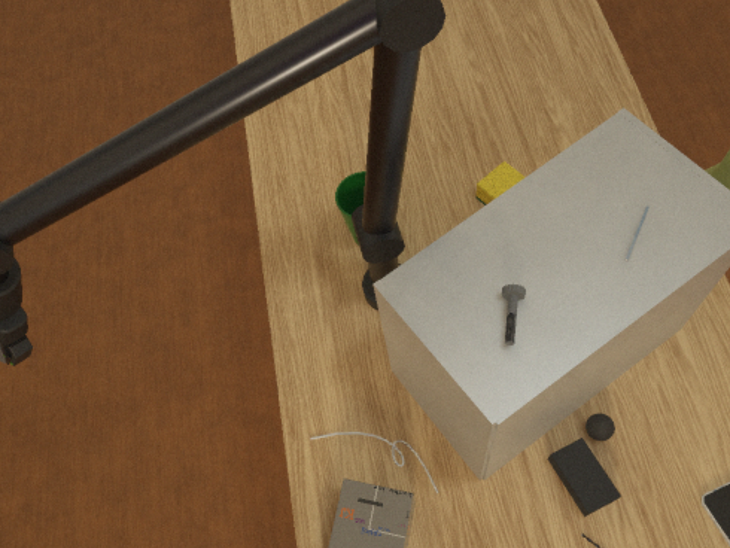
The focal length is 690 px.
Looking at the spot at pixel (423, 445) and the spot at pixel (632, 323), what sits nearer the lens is the spot at pixel (632, 323).
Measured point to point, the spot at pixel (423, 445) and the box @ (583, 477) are 0.210m apart.
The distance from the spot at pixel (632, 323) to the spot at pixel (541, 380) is 0.112m.
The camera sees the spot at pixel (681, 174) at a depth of 0.786m.
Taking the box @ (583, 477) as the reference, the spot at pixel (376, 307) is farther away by 0.158m.
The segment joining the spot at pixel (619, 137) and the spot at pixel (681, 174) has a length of 0.080m.
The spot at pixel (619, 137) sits 0.817m from the camera.
